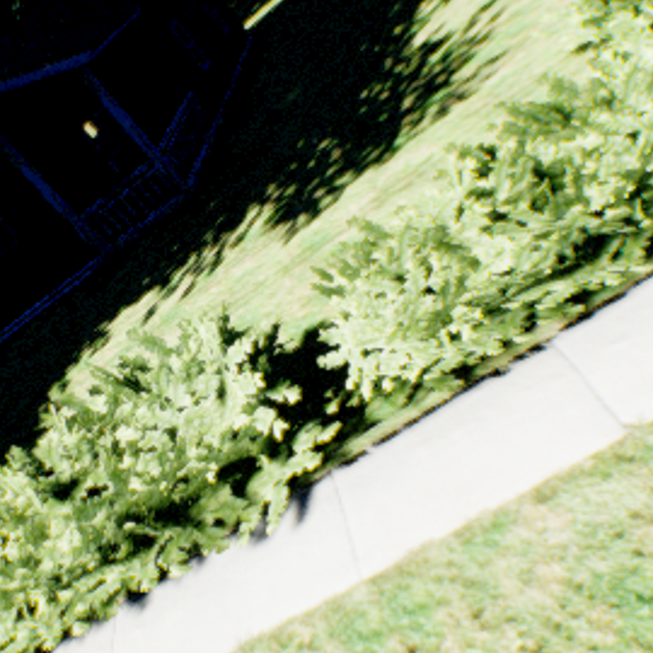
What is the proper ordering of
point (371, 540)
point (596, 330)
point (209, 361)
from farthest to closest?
point (209, 361) > point (596, 330) > point (371, 540)

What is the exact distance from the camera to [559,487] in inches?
184

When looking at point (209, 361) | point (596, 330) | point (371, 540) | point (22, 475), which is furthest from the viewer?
point (22, 475)

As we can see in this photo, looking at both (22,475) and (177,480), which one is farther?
(22,475)

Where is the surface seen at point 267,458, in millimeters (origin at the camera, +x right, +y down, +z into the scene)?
(-521, 1061, 6184)

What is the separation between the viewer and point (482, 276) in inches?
231

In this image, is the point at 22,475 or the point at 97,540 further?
the point at 22,475

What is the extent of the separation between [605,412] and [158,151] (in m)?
13.1

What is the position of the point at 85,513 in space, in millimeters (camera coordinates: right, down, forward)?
(-1898, 1472, 5747)

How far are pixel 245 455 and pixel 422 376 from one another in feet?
4.86

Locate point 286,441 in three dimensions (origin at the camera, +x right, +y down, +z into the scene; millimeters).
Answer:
(-378, 943, 6336)

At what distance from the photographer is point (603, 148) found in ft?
18.5

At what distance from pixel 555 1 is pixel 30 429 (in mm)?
9664

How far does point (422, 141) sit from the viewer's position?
10.4m

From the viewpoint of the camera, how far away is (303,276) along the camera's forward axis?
9.48 m

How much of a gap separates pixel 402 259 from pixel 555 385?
158 centimetres

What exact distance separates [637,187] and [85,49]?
1194 cm

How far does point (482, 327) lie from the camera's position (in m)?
5.98

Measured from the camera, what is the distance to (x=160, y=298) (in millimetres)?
12499

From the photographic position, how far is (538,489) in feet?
15.6

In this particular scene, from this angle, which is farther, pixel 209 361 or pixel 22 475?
pixel 22 475

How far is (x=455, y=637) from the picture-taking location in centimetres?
427

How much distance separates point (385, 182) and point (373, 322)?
4290mm
